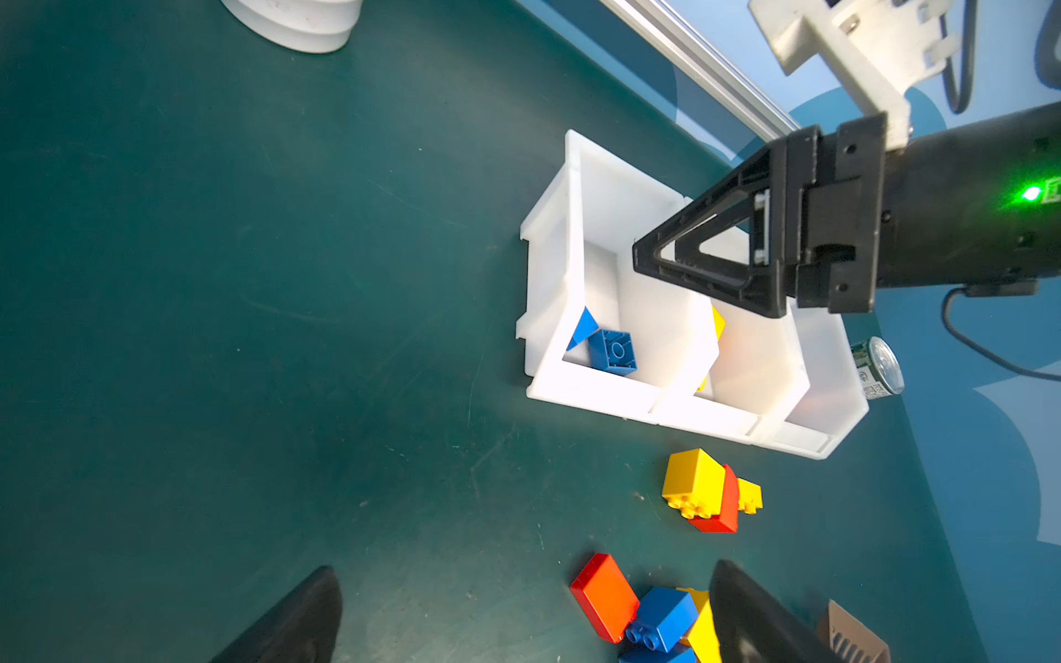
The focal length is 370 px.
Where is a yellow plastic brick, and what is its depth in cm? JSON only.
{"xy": [749, 503], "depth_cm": 33.4}
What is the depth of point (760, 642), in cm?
7.1
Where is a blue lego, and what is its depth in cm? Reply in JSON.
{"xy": [668, 613], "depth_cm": 23.7}
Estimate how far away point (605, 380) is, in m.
0.257
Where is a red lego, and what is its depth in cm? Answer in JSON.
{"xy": [605, 597], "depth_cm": 23.9}
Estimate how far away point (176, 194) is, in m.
0.203
